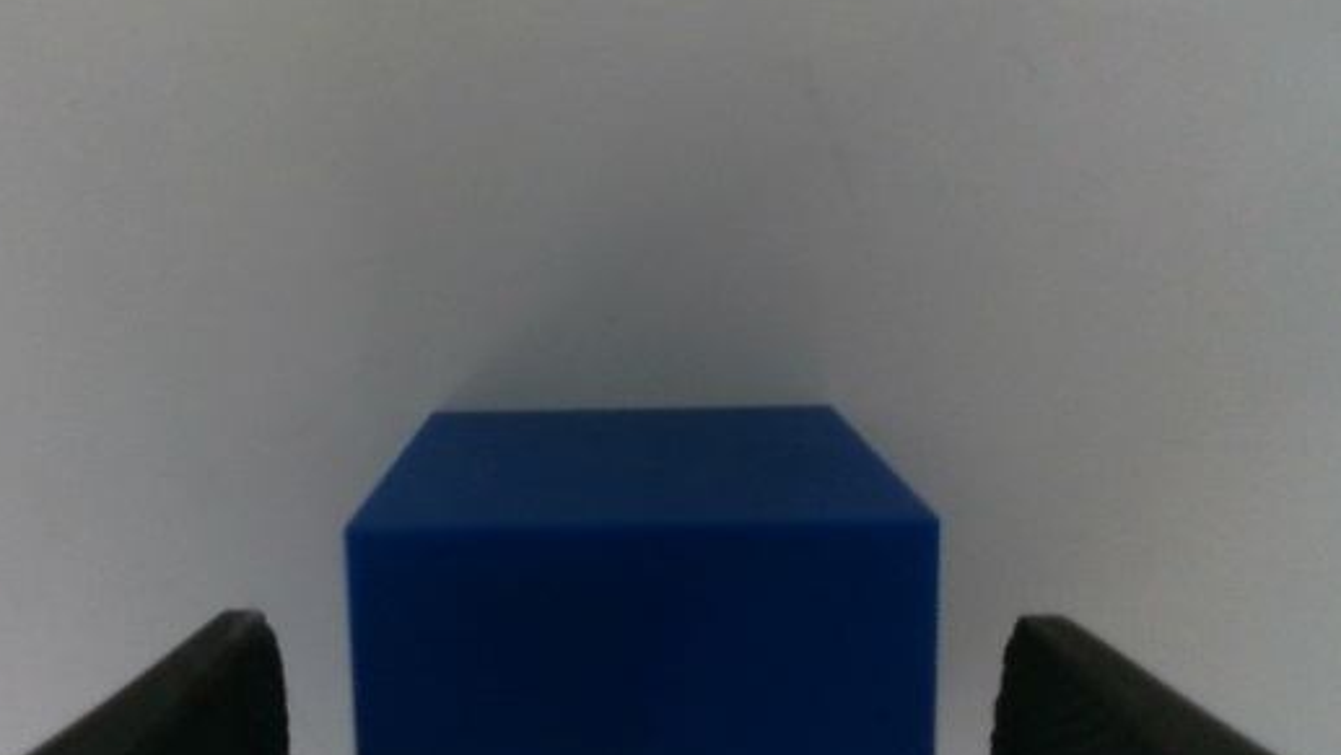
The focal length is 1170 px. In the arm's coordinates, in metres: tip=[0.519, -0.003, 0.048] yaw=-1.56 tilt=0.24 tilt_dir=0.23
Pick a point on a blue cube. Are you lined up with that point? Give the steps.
Blue cube: at (647, 574)
Spot straight below the gripper: (646, 694)
Offset right in the picture ≈ -0.001 m
Offset up in the picture ≈ 0.014 m
Picture right, in the arm's axes = (cos(yaw), sin(yaw)) = (cos(-1.56), sin(-1.56)) = (0.011, -1.000)
Picture up, in the arm's axes = (-sin(yaw), cos(yaw)) = (1.000, 0.011)
Move = offset right · picture right + offset up · picture up = -0.001 · (0.011, -1.000) + 0.014 · (1.000, 0.011) = (0.014, 0.001) m
Goal = tip + move = (0.519, -0.003) + (0.014, 0.001) = (0.533, -0.002) m
Length of the move = √(0.014² + 0.001²) = 0.014 m
Lined up (within 0.02 m)? 0.014 < 0.02, so yes
